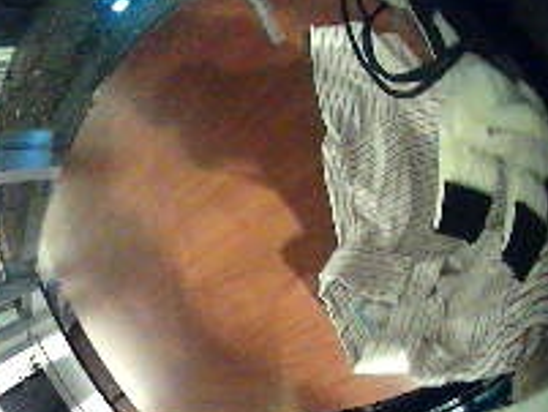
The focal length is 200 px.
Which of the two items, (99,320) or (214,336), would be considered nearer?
(214,336)

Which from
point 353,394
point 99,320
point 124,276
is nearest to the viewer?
point 353,394

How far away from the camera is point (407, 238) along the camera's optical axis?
156 millimetres

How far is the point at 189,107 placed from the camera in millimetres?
231

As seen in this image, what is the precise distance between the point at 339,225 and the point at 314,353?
0.458 feet

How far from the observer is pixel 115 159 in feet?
0.856

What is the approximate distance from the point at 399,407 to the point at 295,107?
18.11 inches

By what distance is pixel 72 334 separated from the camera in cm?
125.7

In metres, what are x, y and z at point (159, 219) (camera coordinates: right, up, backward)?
(-0.142, -0.009, -0.237)

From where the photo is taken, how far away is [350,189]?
173 millimetres

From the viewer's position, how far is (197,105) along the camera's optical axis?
0.750 feet

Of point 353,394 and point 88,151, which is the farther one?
point 88,151

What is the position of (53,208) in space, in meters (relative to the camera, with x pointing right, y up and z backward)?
(-0.506, 0.052, -0.324)

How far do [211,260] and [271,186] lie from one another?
0.103 m

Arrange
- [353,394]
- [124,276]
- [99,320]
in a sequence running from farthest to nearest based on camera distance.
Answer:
[99,320] → [124,276] → [353,394]

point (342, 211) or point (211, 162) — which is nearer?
point (342, 211)

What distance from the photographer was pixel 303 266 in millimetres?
194

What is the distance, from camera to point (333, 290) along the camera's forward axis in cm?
17.6

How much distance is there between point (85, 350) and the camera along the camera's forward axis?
119.8 cm

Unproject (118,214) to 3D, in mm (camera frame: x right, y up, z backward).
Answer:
(-227, 5, -258)

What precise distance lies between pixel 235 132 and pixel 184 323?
0.808 feet

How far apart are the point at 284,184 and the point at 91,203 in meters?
0.325

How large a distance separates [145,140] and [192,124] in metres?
0.074
